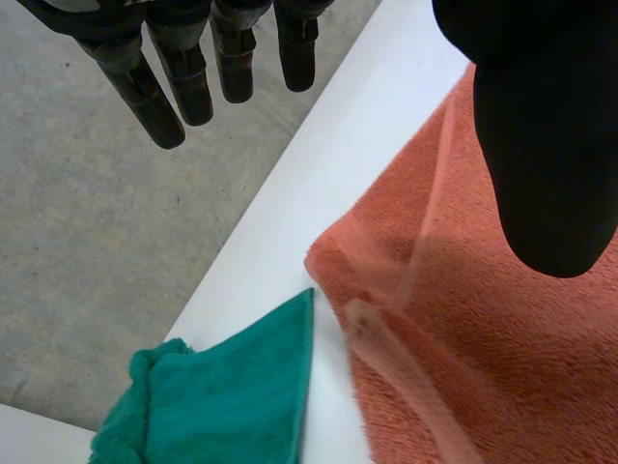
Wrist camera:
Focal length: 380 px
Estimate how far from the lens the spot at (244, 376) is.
31.1 cm

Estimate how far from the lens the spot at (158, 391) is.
35.8 cm

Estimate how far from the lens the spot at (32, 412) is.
51.3 cm

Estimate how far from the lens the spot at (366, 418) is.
20.1 cm

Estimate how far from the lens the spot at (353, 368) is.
22.4 cm

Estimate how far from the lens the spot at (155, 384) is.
36.8 cm

